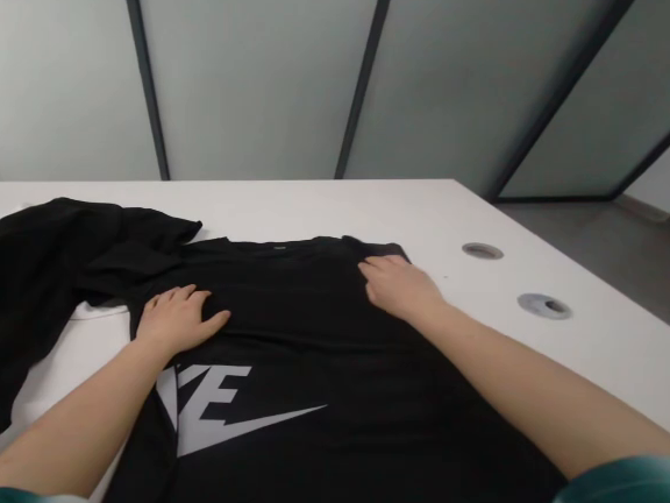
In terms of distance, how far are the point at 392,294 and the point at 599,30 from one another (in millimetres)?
2203

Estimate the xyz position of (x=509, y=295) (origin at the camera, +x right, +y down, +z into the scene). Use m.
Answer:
(0.255, 0.094, 0.635)

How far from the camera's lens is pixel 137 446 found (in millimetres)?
291

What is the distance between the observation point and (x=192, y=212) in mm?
707

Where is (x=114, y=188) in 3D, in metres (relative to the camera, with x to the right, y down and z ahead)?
(-0.517, -0.201, 0.777)

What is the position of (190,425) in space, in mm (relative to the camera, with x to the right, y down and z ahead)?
(-143, 234, 324)

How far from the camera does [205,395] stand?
0.358 m

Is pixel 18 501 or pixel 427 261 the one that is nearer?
pixel 18 501

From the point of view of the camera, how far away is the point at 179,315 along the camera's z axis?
0.411 meters

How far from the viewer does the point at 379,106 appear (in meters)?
2.050

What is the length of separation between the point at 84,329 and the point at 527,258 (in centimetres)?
75.3

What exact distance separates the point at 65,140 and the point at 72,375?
6.417 feet

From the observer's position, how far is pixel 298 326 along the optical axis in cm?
47.1

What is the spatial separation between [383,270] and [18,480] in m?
0.465

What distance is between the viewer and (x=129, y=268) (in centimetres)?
49.7

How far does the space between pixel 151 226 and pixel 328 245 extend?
33.5 centimetres

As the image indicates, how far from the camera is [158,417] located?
313 mm

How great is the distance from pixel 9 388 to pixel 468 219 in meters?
0.869

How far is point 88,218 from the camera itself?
1.938ft
